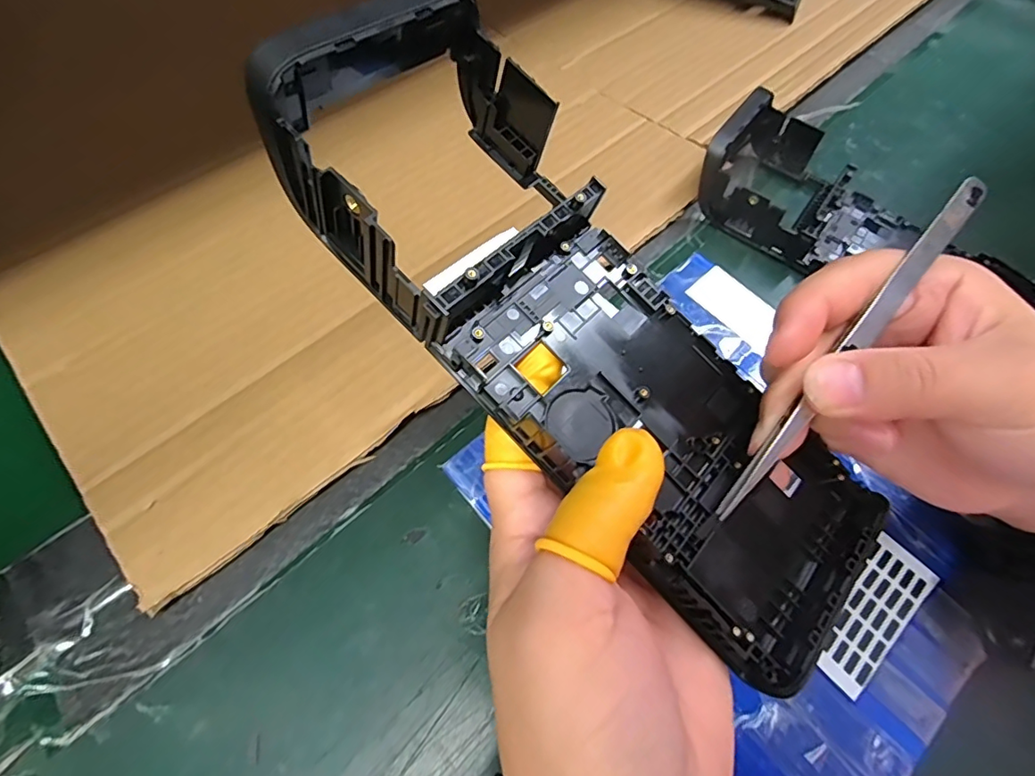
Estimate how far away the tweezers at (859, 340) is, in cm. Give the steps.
Edges: (980, 179), (717, 519)
Actual span across the view: about 12.9 cm
Span in the image = sqrt((980 - 717)^2 + (519 - 179)^2) = 430 px
Focal length: about 540 px
Depth = focal length * actual span / span in the image = 540 * 12.9 / 430 = 16.2 cm
